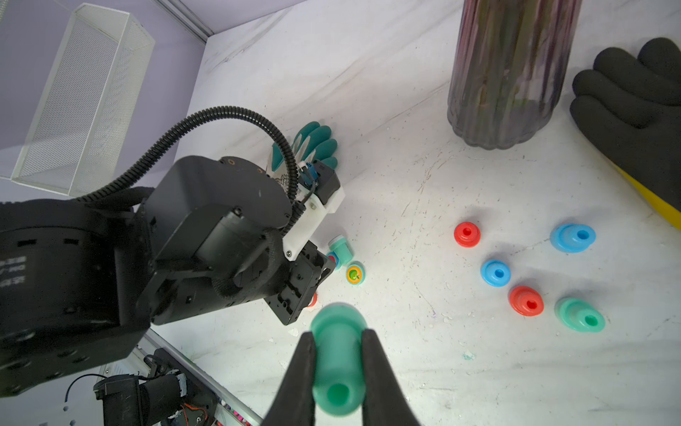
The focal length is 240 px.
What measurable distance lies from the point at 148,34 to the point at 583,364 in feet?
2.575

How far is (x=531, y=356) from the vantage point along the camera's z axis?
23.3 cm

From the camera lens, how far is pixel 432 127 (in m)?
0.322

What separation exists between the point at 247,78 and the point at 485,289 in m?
0.582

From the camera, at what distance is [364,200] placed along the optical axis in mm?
348

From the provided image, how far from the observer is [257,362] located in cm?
37.9

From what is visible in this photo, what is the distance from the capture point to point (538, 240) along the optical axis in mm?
247

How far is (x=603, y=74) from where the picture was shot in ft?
0.769

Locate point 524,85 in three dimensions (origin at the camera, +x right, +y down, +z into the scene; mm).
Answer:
(153, -92, 194)

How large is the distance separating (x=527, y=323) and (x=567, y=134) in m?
0.190

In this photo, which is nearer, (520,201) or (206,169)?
(206,169)

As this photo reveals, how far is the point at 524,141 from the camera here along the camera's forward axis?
0.257 m

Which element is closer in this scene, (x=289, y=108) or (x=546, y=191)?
(x=546, y=191)

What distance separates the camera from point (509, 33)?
162 millimetres

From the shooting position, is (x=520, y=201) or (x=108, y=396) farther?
(x=108, y=396)

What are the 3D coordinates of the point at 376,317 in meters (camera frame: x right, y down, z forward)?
(0.051, 0.132, 0.308)

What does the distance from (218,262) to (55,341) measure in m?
0.070

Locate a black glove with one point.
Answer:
[633,110]
